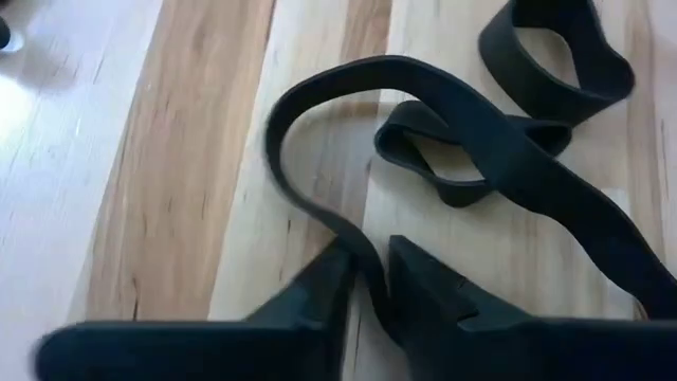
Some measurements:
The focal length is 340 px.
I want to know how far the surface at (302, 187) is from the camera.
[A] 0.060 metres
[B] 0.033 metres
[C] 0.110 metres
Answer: C
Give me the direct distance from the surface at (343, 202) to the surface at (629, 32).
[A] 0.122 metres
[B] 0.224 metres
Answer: A
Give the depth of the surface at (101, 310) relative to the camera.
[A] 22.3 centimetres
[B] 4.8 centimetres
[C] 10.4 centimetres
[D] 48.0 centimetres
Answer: C
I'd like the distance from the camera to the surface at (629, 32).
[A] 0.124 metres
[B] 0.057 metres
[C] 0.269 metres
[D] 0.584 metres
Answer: A
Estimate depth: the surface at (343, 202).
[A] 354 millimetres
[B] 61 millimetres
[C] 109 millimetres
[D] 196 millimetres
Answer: C
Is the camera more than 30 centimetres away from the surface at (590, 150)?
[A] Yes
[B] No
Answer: B
